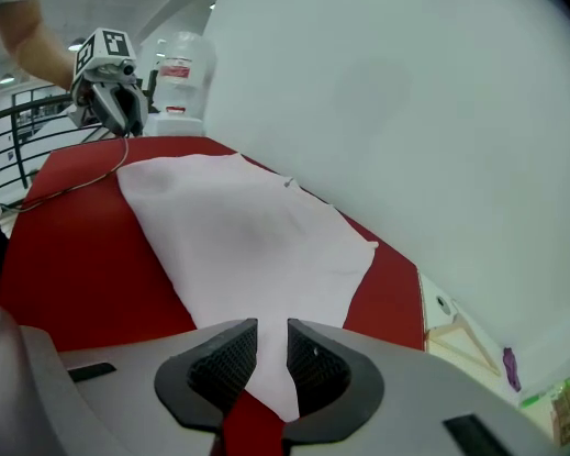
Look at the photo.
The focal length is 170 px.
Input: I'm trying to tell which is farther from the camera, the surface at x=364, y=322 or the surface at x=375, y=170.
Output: Probably the surface at x=375, y=170.
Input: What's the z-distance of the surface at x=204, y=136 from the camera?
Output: Around 865 mm.
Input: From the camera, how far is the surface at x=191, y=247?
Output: 204 mm or so.
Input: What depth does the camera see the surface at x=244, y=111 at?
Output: Around 683 mm.
